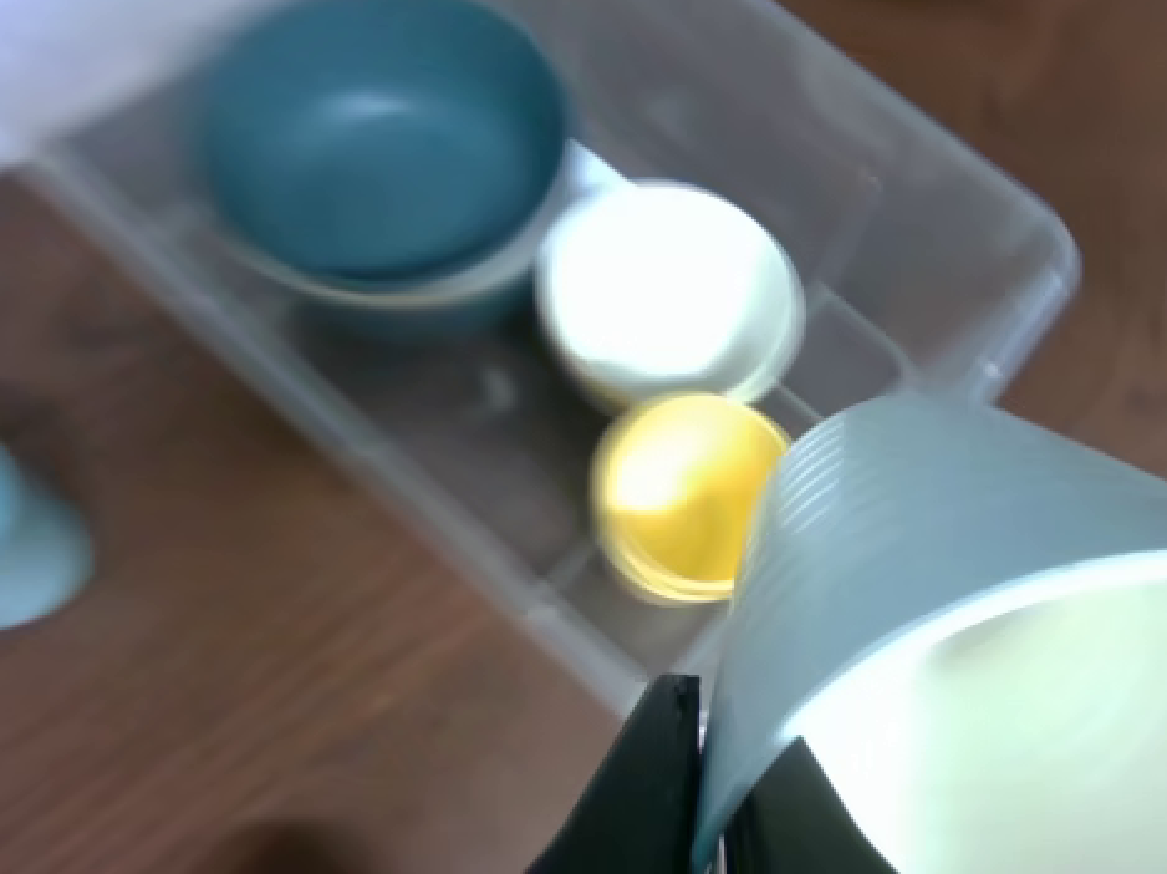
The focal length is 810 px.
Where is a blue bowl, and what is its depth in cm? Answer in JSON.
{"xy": [384, 115], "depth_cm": 41.6}
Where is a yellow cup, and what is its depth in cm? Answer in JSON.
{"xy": [690, 451], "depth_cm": 33.7}
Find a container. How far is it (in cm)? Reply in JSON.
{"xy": [727, 105], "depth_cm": 52.5}
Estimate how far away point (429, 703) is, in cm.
36.8
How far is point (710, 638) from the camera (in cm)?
40.2
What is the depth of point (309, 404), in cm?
40.5
